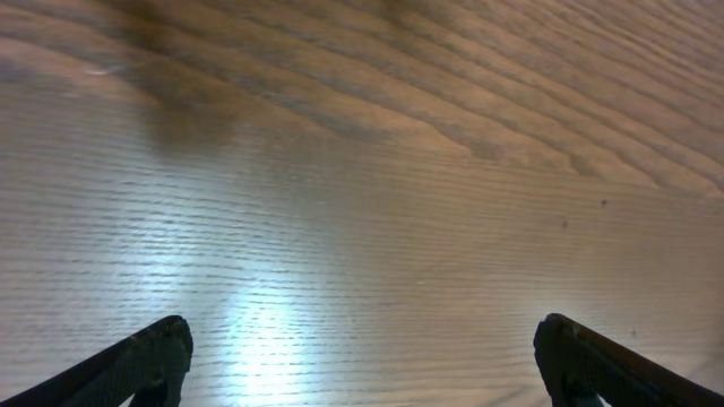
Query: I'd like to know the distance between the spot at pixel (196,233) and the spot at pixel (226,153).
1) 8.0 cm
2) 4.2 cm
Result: 2
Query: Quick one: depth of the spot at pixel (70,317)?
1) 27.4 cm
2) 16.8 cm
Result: 2
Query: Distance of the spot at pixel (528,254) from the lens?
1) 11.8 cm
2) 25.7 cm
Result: 2
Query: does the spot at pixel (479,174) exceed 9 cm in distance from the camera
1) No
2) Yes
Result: 2
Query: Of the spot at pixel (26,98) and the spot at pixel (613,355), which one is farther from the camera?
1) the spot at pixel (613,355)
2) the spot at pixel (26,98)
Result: 2
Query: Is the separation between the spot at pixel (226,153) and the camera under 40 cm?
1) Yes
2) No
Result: 1
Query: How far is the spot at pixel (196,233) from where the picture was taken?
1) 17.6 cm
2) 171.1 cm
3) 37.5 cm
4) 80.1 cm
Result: 1
